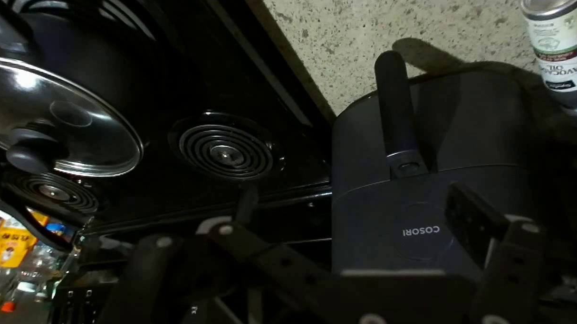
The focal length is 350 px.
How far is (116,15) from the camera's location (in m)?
0.36

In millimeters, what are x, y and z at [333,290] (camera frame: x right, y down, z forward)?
(10, 30, 80)

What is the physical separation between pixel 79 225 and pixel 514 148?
0.97m

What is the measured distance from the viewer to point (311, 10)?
0.40 metres

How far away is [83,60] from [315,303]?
0.36 meters

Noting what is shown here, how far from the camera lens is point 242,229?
11.6 cm

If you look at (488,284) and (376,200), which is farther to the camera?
(376,200)

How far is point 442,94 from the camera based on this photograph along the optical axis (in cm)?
41.6

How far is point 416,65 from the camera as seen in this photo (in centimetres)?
44.9

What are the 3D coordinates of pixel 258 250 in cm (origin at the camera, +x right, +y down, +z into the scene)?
(-0.9, 2.5, 9.9)

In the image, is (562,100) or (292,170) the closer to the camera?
(562,100)

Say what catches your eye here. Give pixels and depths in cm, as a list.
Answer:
- avocado oil can (557,49): 35.1 cm

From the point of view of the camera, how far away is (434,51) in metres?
0.43

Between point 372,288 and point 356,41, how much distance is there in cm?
38.9

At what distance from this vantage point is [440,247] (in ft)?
1.08

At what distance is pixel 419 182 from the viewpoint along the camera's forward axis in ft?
1.22

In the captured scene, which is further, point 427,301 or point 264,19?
point 264,19

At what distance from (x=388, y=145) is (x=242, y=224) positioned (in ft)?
0.88
